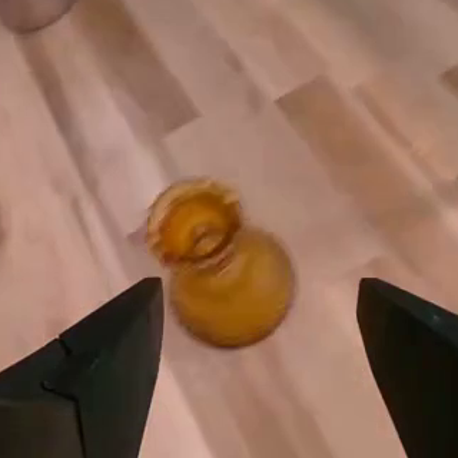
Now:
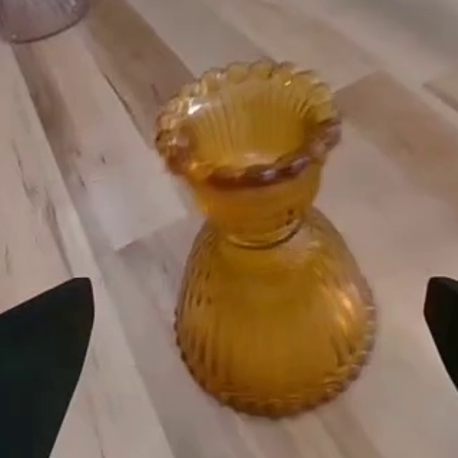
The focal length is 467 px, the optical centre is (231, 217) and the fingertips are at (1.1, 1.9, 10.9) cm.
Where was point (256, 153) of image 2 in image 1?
[207, 237]
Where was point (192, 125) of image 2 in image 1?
[164, 226]
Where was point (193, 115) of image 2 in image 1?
[164, 221]
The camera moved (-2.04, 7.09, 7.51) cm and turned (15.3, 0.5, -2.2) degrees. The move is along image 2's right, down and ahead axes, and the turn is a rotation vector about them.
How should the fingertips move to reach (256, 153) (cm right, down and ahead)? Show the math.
Same point in image 1: (207, 237)
Lens distortion: small
With the camera's turn undone = (207, 237) rotated by (-15.3, -0.5, 2.2) degrees = (198, 365)
Parallax in y = 365 − 153 = 212 px
Pixels from centre = 365 − 217 = 148 px
Depth = (focal length × move down − pixels from centre × move ahead) ÷ parallax = (467 × 7.09 − 148 × 7.51) ÷ 212 = (3311.03 − 1111.48) ÷ 212 = 2199.55 ÷ 212 = 10.4 cm
Right of the camera = (x − centre x) × depth ÷ focal length = (256 − 231) × 10.4 ÷ 467 = 0.6 cm
Down from the camera = (y − centre y) × depth ÷ focal length = (153 − 217) × 10.4 ÷ 467 = -1.4 cm
From the fingertips = (right, down, depth) − fingertips = (0.6, -1.4, 10.4) − (1.1, 1.9, 10.9) = (-0.5, -3.3, -0.5) cm
Would the fingertips close on that exact spot? no
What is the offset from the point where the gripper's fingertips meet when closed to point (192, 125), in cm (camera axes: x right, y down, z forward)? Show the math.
Same point in image 1: (164, 226)
Lens distortion: small
With the camera's turn undone = (164, 226) rotated by (-15.3, -0.5, 2.2) degrees = (154, 352)
Parallax in y = 352 − 125 = 227 px
Pixels from centre = 352 − 217 = 135 px
Depth = (focal length × move down − pixels from centre × move ahead) ÷ parallax = (467 × 7.09 − 135 × 7.51) ÷ 227 = (3311.03 − 1013.85) ÷ 227 = 2297.18 ÷ 227 = 10.1 cm
Right of the camera = (x − centre x) × depth ÷ focal length = (192 − 231) × 10.1 ÷ 467 = -0.8 cm
Down from the camera = (y − centre y) × depth ÷ focal length = (125 − 217) × 10.1 ÷ 467 = -2.0 cm
From the fingertips = (right, down, depth) − fingertips = (-0.8, -2.0, 10.1) − (1.1, 1.9, 10.9) = (-1.9, -3.9, -0.8) cm
Would the fingertips close on that exact spot? no
